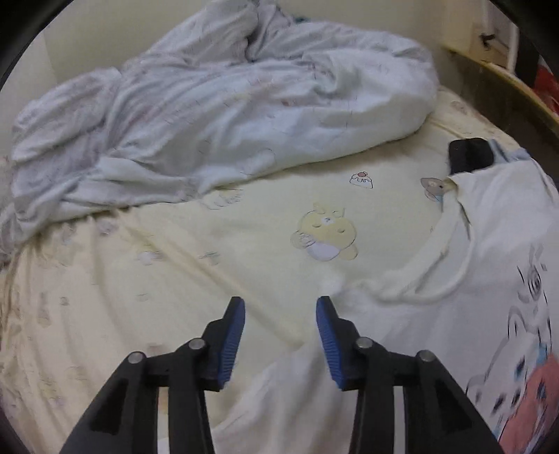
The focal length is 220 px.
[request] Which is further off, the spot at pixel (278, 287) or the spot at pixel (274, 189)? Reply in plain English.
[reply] The spot at pixel (274, 189) is the more distant one.
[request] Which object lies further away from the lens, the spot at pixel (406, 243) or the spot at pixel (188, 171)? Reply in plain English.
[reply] The spot at pixel (188, 171) is more distant.
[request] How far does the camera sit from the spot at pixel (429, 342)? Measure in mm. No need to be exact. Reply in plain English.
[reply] The depth is 116 mm.
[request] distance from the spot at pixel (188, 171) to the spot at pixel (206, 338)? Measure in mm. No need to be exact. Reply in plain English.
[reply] Straight line: 230 mm.
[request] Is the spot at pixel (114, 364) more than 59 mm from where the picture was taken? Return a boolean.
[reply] true
